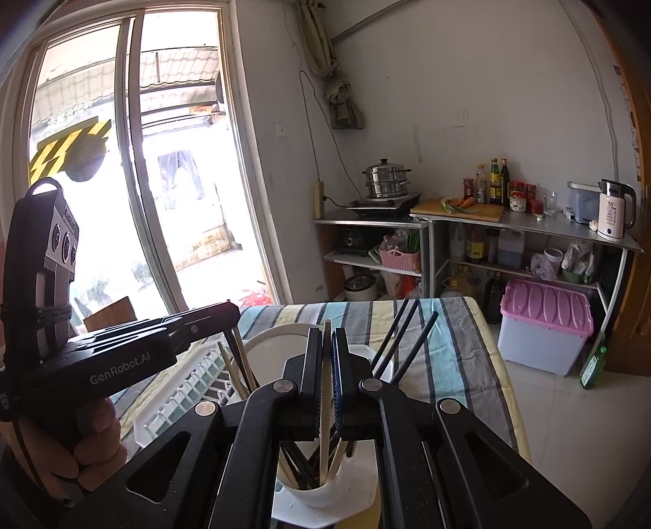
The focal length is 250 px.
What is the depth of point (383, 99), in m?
1.344
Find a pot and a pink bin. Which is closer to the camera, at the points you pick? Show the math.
Pot: pixel (358, 287), depth ≈ 166.2 cm
Pink bin: pixel (532, 324), depth ≈ 81.1 cm
Compare the depths: 81.1 < 166.2
Closer to the camera: pink bin
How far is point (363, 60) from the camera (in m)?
1.257
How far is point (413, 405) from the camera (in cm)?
7.0
